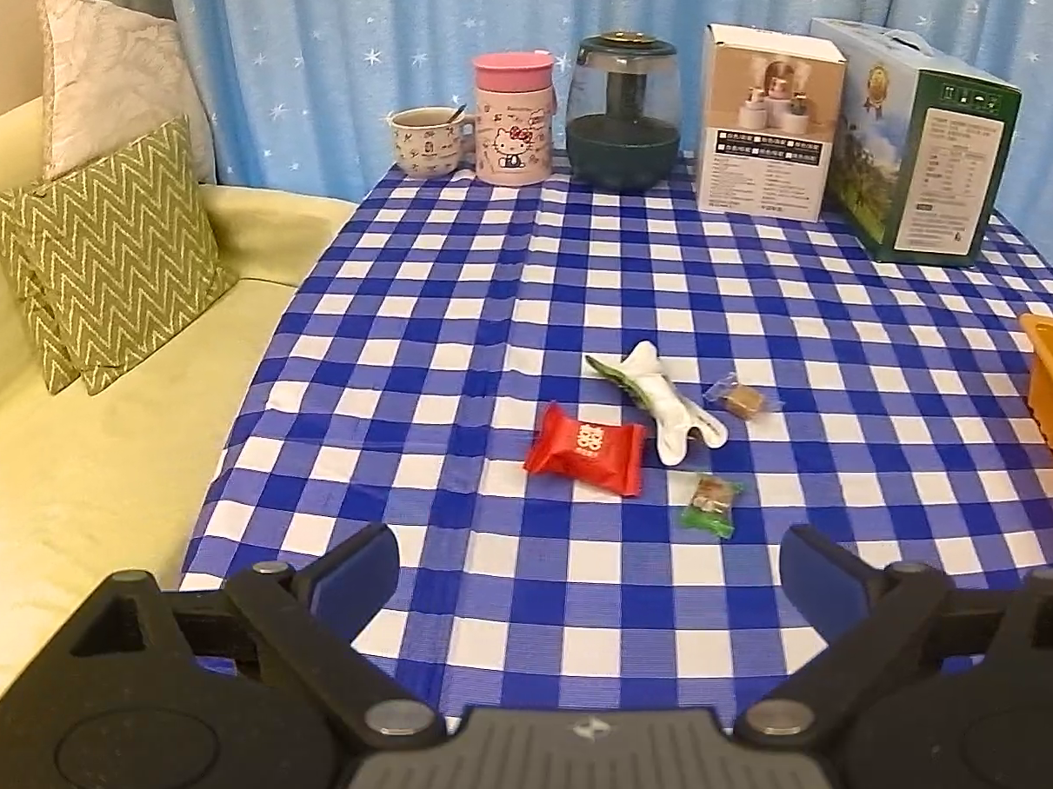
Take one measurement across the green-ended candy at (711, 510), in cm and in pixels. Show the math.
True size ~ 3.2 cm
Opposite edges: (704, 530), (723, 479)
Size in pixels = sqrt((723 - 704)**2 + (530 - 479)**2) = 54 px
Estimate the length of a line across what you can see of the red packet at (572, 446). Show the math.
True size ~ 6.6 cm
Opposite edges: (535, 437), (642, 464)
Size in pixels = sqrt((642 - 535)**2 + (464 - 437)**2) = 110 px
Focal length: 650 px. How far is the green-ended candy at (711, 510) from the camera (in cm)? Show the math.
Depth = focal length * true size / size in pixels = 650 * 3.2 / 54 = 38.5 cm
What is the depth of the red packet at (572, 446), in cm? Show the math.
Depth = focal length * true size / size in pixels = 650 * 6.6 / 110 = 39.0 cm
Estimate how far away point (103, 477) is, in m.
0.757
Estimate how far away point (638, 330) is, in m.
0.492
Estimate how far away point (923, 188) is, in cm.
54.3
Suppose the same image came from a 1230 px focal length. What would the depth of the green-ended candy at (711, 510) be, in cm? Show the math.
Depth = focal length * true size / size in pixels = 1230 * 3.2 / 54 = 72.9 cm
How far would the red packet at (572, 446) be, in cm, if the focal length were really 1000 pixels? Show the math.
Depth = focal length * true size / size in pixels = 1000 * 6.6 / 110 = 60.0 cm
